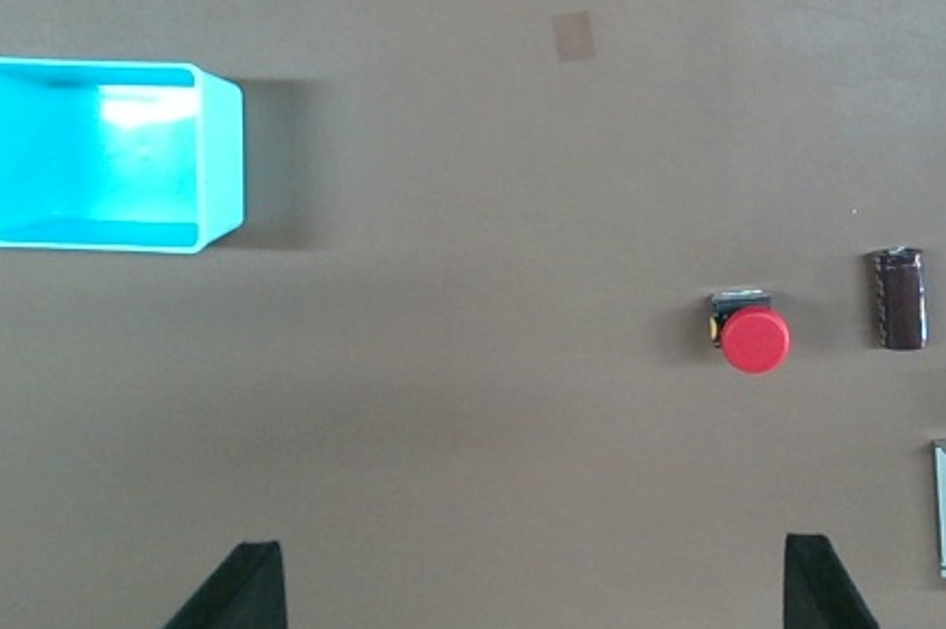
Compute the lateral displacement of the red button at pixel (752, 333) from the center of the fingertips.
Right: 10.1 cm
